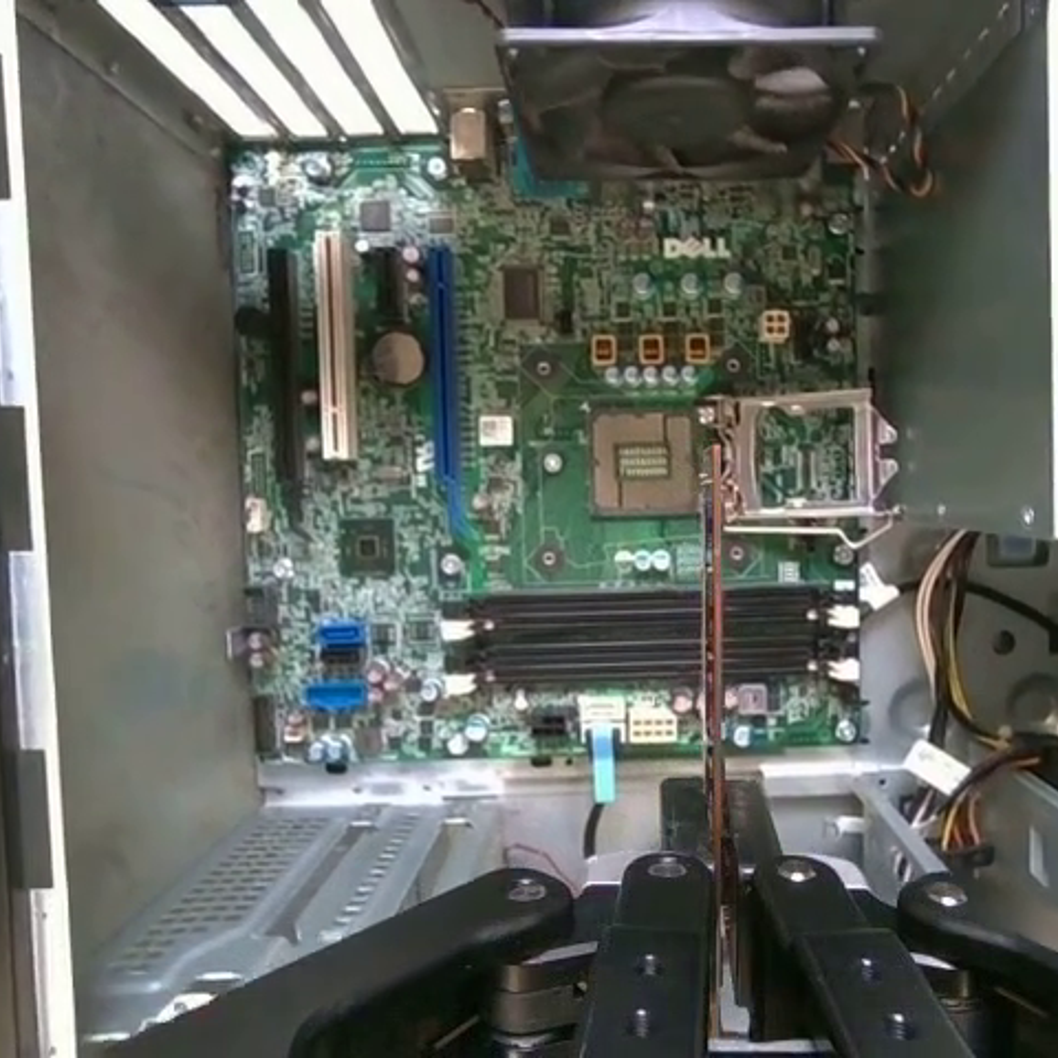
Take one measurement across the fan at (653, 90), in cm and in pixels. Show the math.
Physical span ≈ 9.0 cm
Endpoints: (510, 90), (851, 90)
Span in pixels = 851 - 510 = 341 px
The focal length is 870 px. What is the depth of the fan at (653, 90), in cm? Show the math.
Distance = focal length * physical span / span in pixels = 870 * 9.0 / 341 = 23.0 cm
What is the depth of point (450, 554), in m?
0.346
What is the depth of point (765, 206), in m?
0.344
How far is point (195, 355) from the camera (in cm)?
31.5
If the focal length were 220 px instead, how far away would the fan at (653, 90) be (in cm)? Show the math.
Distance = focal length * physical span / span in pixels = 220 * 9.0 / 341 = 5.8 cm
